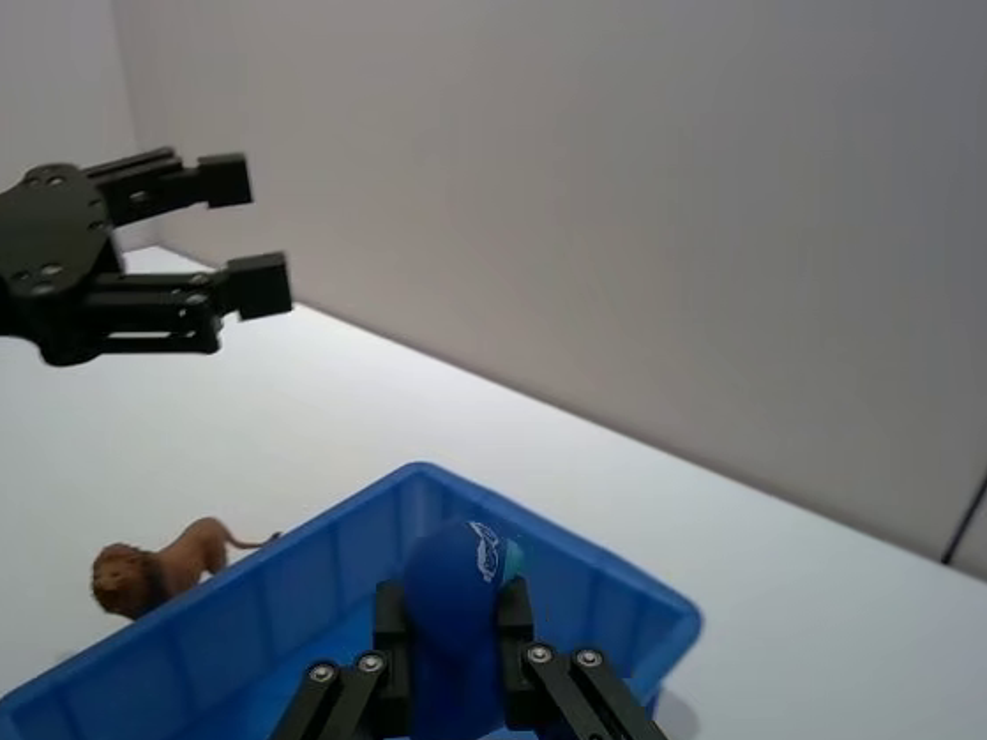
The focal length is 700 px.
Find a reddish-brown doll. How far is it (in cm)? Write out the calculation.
Position in the image: (170, 562)
Opposite edges: (94, 598), (223, 524)
Size in pixels = √((223 - 94)² + (598 - 524)²) = 149 px
Real size ≈ 8.0 cm
Depth = focal length × real size / size in pixels = 700 × 8.0 / 149 = 37.6 cm
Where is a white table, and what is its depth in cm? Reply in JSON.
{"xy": [329, 398], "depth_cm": 61.0}
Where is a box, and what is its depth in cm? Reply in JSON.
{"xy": [265, 592], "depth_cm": 33.8}
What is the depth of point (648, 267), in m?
0.50
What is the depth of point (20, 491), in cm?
50.0
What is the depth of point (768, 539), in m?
0.45
